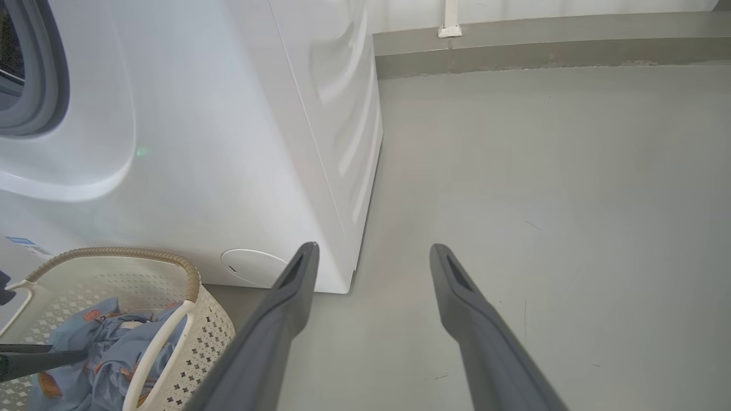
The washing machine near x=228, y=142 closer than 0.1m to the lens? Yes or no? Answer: no
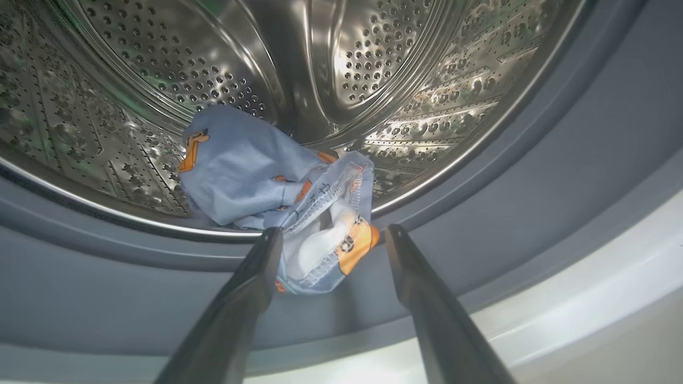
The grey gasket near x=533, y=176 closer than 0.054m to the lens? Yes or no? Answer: no
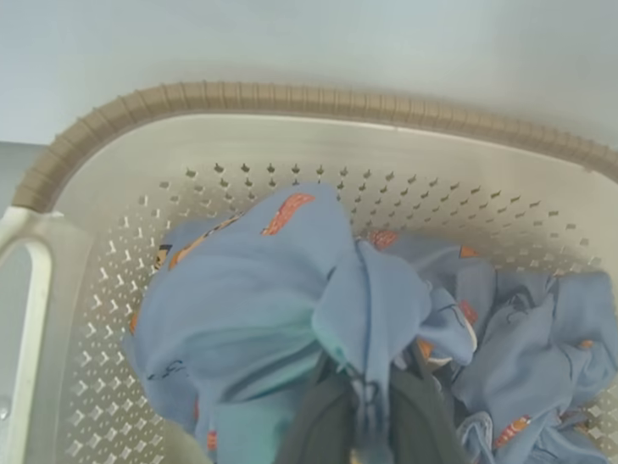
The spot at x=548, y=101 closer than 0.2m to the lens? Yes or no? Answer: yes
